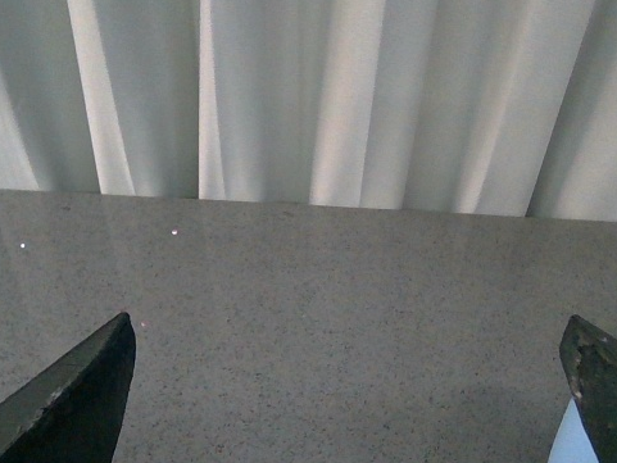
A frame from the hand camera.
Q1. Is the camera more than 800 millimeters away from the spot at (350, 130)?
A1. No.

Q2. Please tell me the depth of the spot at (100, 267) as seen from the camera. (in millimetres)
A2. 547

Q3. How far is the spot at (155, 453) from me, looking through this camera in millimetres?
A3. 368

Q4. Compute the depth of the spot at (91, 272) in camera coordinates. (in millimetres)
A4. 540

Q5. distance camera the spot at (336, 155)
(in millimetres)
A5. 641

